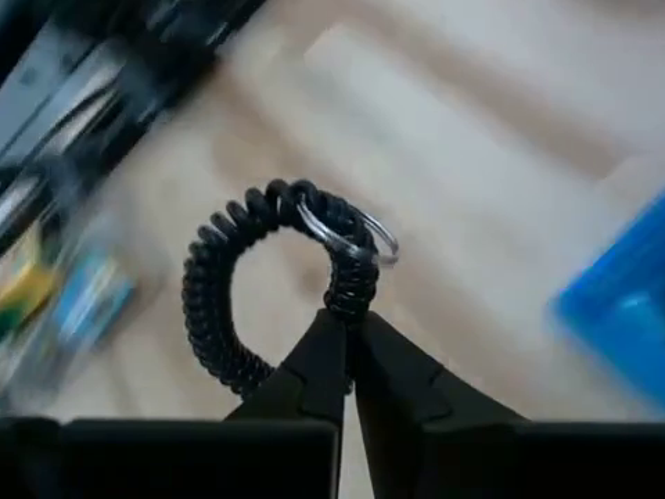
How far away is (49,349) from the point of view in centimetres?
40.8

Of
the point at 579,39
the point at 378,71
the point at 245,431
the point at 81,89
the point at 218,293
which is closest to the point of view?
the point at 245,431

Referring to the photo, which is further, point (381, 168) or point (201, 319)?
point (381, 168)

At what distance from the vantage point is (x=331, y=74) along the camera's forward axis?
0.39m

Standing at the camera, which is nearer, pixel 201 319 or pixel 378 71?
pixel 201 319

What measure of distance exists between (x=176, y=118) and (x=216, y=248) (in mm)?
421

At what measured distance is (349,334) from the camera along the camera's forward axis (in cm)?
9.1

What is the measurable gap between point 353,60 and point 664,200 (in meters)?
0.26

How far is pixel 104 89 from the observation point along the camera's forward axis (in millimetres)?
554

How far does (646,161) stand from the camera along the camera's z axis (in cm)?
26.5

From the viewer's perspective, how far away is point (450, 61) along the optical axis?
344mm

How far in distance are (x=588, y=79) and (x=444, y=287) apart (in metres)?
0.16

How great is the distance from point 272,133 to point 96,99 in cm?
30.5

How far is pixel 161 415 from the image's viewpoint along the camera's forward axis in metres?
0.36

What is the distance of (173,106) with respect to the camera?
483mm

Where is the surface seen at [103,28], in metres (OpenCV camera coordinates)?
(-0.220, -0.212, 0.416)

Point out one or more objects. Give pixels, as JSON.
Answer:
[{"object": "black coiled ring clip", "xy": [263, 272]}, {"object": "metal ring", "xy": [348, 248]}]

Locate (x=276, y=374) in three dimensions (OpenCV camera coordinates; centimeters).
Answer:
(-0.9, 2.0, 7.0)
